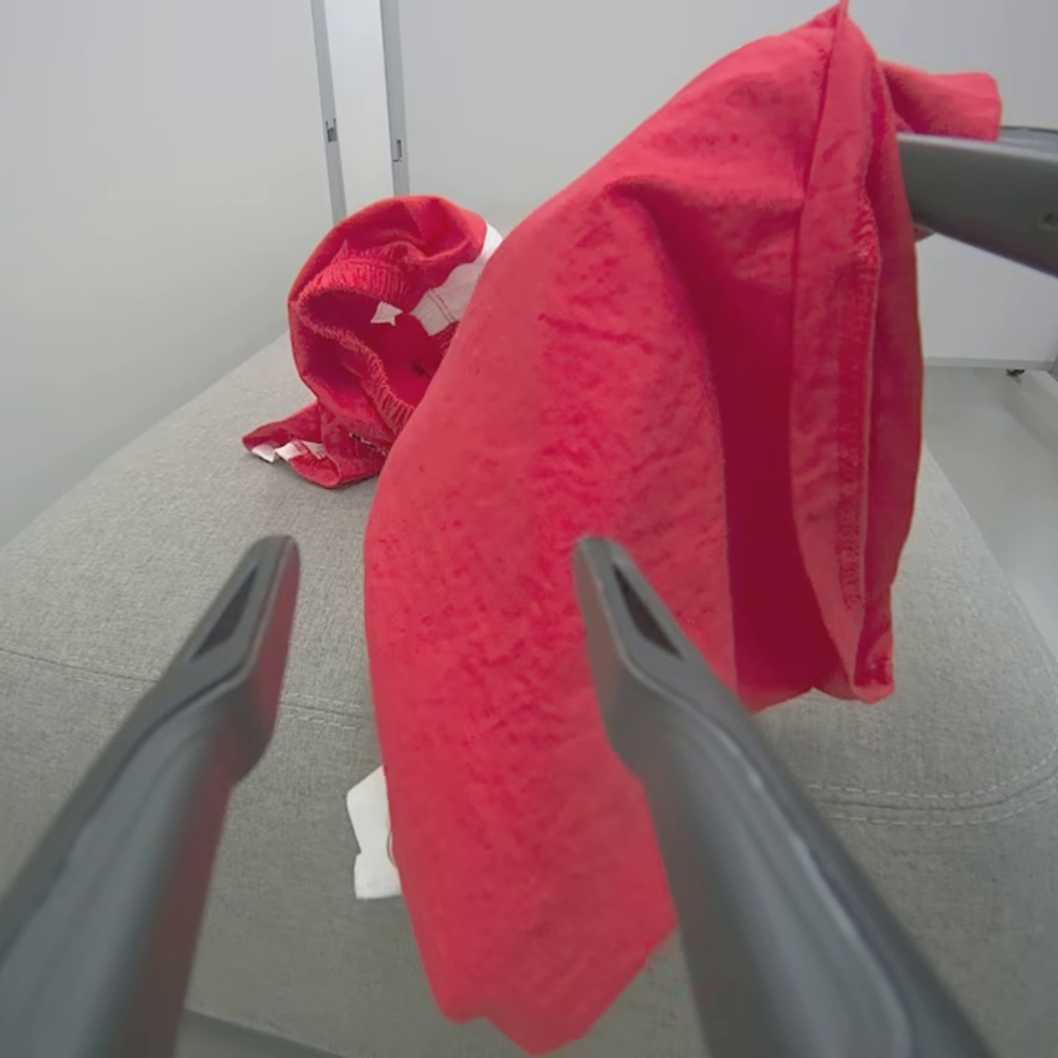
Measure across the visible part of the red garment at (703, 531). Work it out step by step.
Actual size ≈ 13.7 cm
Edges: (384, 471), (895, 568)
Size in the image = √((895 − 384)² + (568 − 471)²) = 520 px
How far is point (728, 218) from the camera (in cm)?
15.9
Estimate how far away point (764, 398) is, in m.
0.173
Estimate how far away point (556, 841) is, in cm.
15.7
